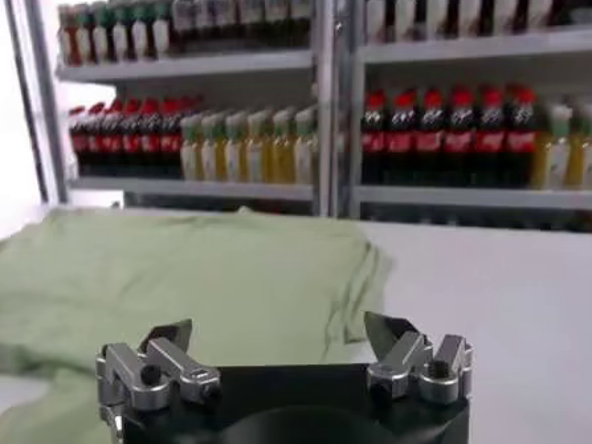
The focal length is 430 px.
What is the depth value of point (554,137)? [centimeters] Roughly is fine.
Depth: 77 cm.
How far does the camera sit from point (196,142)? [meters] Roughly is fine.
Looks like 0.89 m.
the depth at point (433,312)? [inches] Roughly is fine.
I'd say 14 in.
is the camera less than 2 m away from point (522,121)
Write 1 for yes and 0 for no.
1
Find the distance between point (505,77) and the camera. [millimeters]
Close to 890 mm.
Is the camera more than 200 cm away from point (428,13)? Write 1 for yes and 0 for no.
0
